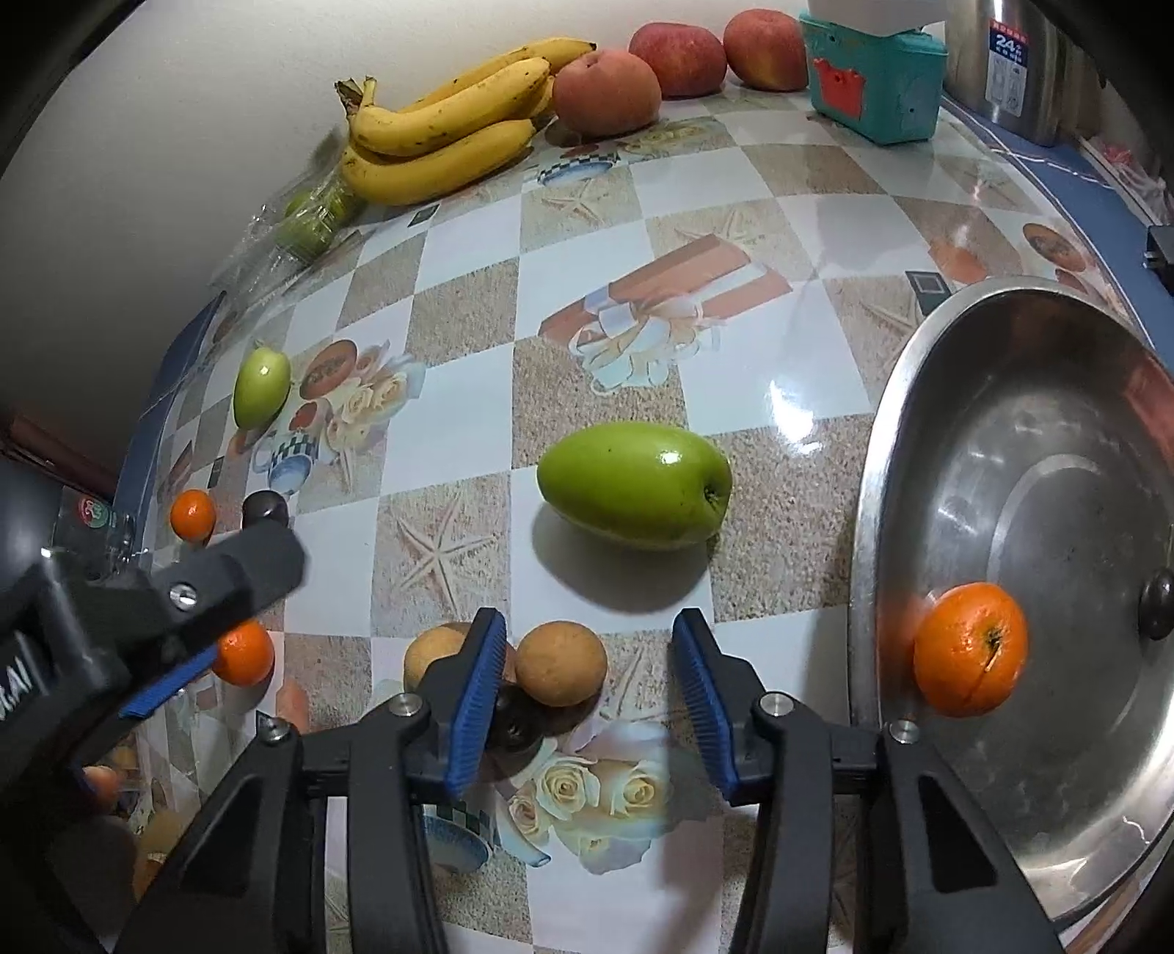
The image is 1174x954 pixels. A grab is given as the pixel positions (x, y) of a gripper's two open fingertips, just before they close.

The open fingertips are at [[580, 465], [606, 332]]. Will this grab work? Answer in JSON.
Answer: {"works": false, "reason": "finger_hits_object"}

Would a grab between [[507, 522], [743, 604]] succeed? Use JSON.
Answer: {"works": false, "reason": "slips"}

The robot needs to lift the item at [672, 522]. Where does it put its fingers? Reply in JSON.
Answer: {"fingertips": [[607, 396], [692, 624]]}

